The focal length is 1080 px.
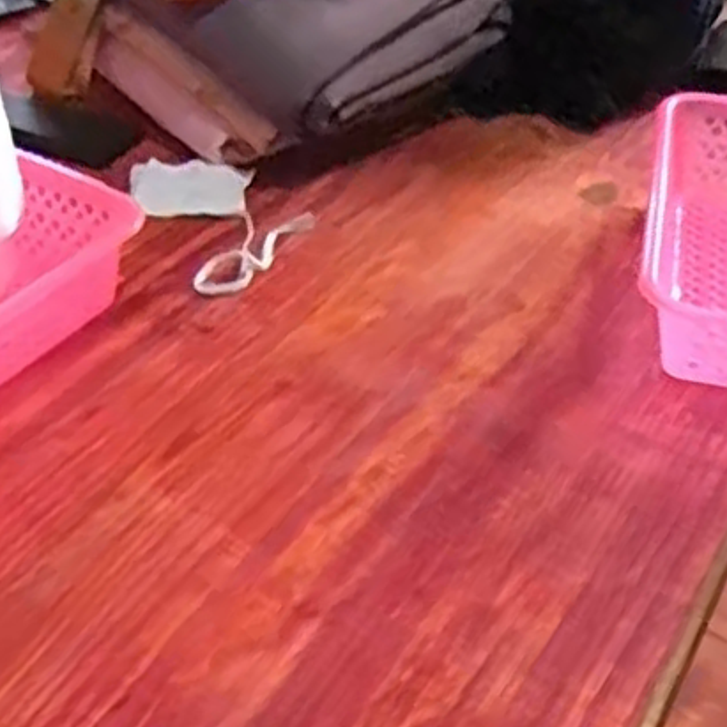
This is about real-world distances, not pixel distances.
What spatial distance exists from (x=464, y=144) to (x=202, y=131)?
229mm

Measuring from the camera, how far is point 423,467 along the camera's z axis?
642 mm

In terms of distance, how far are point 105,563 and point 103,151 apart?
1.531ft

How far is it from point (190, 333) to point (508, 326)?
0.724ft

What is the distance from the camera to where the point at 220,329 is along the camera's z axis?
74.7cm

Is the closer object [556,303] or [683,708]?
[683,708]

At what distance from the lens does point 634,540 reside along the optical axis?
60.9 cm

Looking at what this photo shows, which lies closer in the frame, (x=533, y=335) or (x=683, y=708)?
(x=683, y=708)

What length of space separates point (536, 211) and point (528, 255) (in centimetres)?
7.2

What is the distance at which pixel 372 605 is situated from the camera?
567 millimetres

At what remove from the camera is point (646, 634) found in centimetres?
55.8

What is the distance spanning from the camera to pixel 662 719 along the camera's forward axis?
519mm

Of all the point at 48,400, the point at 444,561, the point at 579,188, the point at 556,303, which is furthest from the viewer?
the point at 579,188

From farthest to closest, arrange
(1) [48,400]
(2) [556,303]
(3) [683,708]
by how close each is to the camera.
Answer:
1. (2) [556,303]
2. (1) [48,400]
3. (3) [683,708]

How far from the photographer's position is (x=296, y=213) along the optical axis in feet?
2.846

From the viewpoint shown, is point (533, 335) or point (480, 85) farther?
point (480, 85)

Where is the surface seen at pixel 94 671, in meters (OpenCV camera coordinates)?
(-0.136, 0.155, 0.538)

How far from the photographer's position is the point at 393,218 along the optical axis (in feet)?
2.822

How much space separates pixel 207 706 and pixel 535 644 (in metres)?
0.170

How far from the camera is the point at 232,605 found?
0.565 m

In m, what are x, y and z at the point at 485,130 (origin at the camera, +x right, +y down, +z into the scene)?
(0.110, -0.210, 0.984)

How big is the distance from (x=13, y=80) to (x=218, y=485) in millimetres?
578

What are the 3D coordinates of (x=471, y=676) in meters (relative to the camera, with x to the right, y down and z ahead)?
(0.054, 0.157, 0.537)
